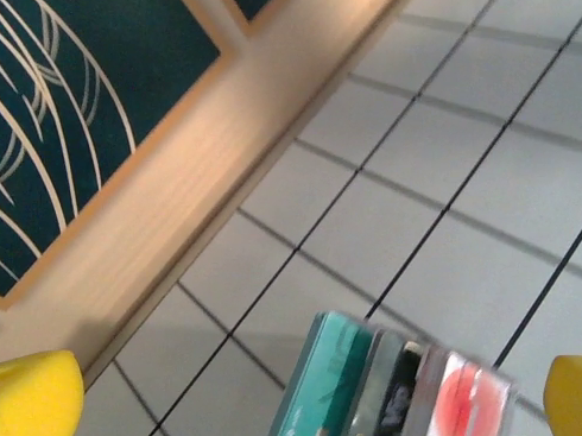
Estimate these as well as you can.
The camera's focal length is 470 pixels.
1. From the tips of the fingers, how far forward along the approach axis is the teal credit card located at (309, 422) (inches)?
Roughly 5.2 inches
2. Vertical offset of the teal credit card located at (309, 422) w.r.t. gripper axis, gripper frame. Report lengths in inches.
6.9 inches down
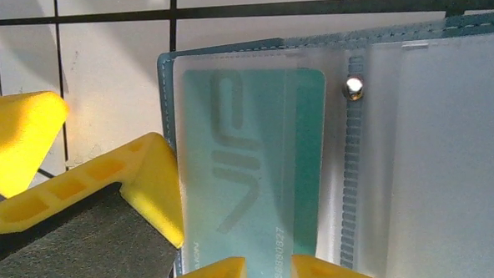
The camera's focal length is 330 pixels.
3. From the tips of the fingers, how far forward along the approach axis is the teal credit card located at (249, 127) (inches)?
Roughly 1.0 inches
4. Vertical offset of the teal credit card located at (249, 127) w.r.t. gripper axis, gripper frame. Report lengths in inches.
1.3 inches up
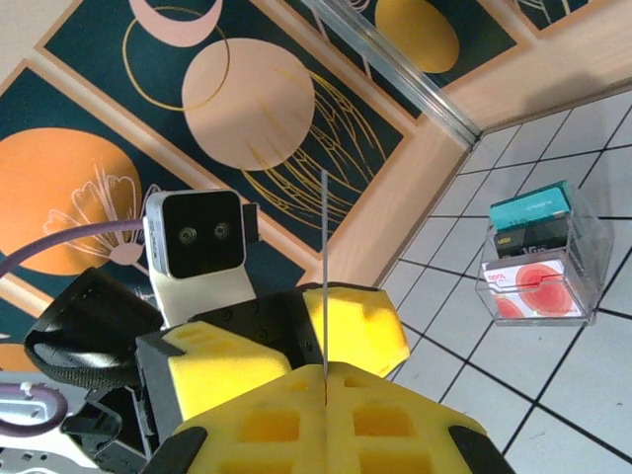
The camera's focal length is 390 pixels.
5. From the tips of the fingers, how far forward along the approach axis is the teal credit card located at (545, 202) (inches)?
Roughly 11.4 inches
